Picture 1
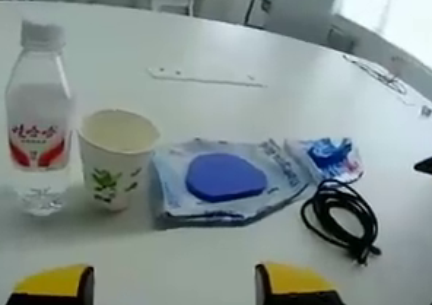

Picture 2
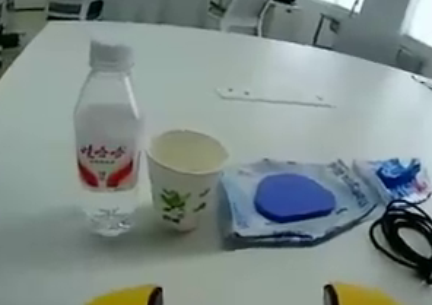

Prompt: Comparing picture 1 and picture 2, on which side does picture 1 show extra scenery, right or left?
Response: right

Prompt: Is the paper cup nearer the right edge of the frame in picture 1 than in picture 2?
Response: no

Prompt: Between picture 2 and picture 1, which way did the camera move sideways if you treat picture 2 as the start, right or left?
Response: right

